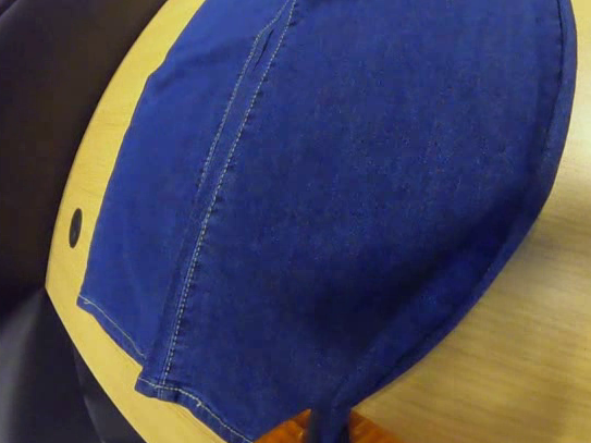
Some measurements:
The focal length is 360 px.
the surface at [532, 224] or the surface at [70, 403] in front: surface at [532, 224]
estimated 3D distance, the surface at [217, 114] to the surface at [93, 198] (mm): 261
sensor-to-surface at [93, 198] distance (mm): 375
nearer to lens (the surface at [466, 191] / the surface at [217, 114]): surface at [466, 191]
